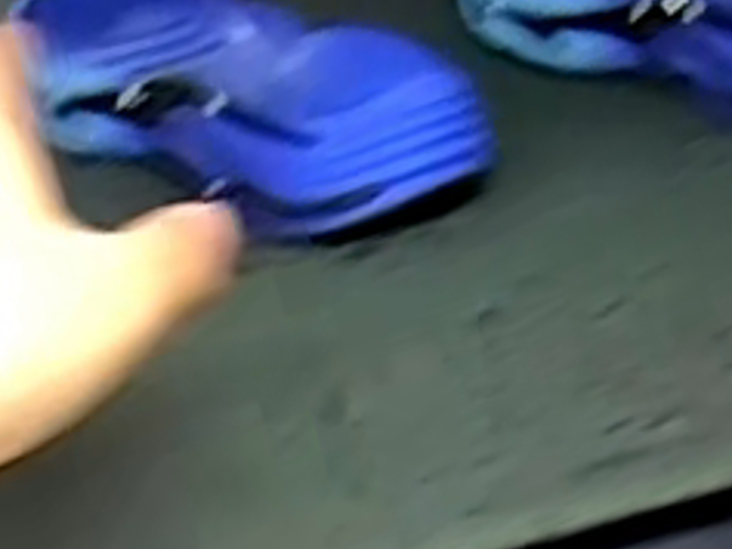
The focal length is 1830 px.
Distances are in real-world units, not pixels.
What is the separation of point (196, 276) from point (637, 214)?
0.192 m

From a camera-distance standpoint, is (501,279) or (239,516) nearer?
(239,516)

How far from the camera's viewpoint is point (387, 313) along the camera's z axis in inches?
17.69

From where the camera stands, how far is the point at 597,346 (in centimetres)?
42.7

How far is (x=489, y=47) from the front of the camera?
612mm

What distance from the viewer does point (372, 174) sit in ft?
1.576

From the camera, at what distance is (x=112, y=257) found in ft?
1.035

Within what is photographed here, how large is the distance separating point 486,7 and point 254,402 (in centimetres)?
26.0

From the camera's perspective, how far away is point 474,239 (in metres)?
0.484

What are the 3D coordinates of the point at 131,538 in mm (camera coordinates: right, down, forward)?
(-48, 54, 374)

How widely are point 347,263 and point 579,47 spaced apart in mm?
146

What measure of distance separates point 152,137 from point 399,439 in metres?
0.169

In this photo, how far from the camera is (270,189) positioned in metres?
0.491

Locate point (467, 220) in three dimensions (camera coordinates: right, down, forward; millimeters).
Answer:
(28, -15, 498)

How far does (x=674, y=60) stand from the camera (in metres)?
0.564

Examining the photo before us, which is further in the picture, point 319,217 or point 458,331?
point 319,217

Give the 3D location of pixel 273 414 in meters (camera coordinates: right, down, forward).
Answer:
(-0.021, 0.031, 0.411)

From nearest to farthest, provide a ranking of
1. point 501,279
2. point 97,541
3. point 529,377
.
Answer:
1. point 97,541
2. point 529,377
3. point 501,279

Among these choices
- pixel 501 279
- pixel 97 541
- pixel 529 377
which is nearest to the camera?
pixel 97 541

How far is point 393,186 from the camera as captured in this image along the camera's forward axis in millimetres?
484

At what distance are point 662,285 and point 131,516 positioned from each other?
0.492 ft

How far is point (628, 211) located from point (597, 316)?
63 mm

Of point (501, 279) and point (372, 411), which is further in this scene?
point (501, 279)
